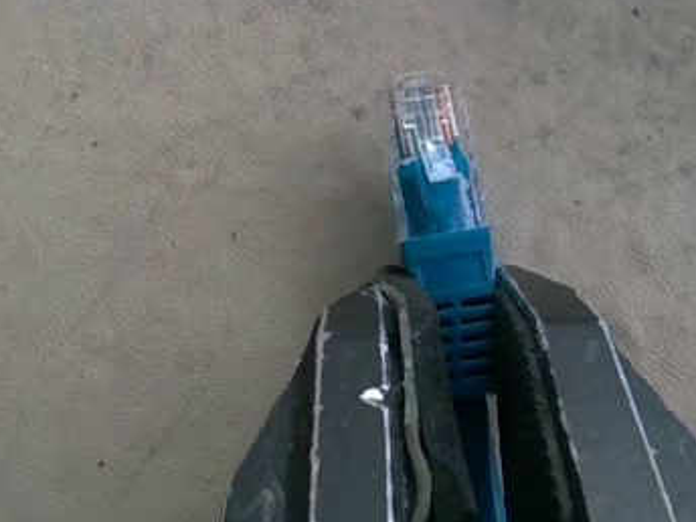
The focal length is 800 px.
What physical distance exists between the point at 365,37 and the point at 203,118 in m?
0.028

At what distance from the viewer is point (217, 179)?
11.4cm

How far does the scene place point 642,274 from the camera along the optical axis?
10.7cm

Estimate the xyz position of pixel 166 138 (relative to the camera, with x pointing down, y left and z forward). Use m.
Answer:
(-0.018, 0.026, 0.117)

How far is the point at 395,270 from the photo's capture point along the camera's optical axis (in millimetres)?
95

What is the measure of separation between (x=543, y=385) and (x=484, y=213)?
0.040m

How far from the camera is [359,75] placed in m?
0.120

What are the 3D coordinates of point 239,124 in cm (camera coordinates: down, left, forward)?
(-2.0, 1.6, 11.7)

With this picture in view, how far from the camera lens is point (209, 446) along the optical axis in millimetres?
98

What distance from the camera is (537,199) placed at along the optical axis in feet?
0.367

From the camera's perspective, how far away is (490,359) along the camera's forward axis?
0.297ft

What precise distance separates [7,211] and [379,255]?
0.053 meters

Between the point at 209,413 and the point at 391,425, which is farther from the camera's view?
the point at 209,413

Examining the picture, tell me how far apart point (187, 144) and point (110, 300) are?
0.025 m

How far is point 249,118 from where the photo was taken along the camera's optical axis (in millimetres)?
118

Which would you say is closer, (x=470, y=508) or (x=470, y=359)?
(x=470, y=508)

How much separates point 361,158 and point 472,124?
1.7 cm

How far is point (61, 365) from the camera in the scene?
0.104m

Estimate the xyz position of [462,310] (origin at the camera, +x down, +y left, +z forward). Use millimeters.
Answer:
(6, -13, 91)

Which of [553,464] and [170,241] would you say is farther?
[170,241]
